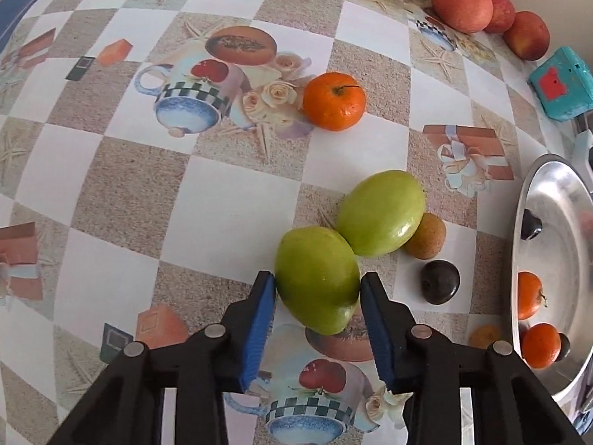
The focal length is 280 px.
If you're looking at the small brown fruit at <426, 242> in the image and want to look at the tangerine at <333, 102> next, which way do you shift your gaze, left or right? Left.
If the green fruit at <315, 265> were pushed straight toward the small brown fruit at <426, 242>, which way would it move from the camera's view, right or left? Right.
